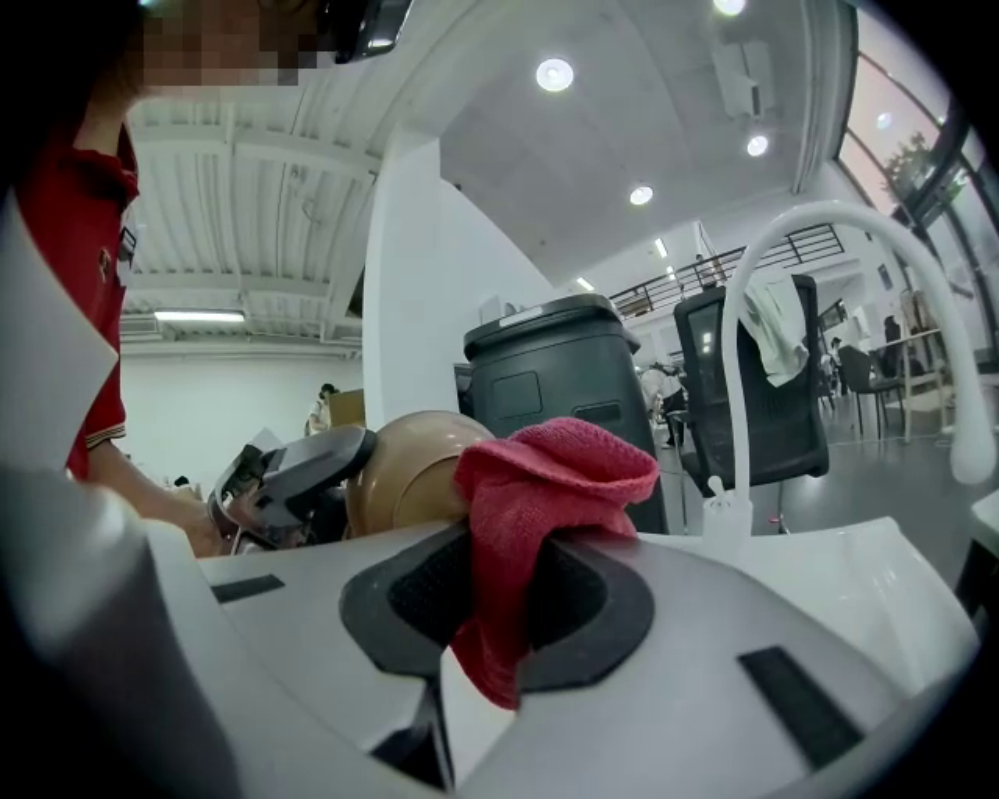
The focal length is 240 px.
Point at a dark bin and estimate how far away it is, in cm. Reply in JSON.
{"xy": [561, 367], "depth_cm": 65.2}
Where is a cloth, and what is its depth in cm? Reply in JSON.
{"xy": [537, 490], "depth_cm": 8.5}
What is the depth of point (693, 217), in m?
3.472
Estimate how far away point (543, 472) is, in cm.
8.4
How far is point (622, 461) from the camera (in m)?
0.089
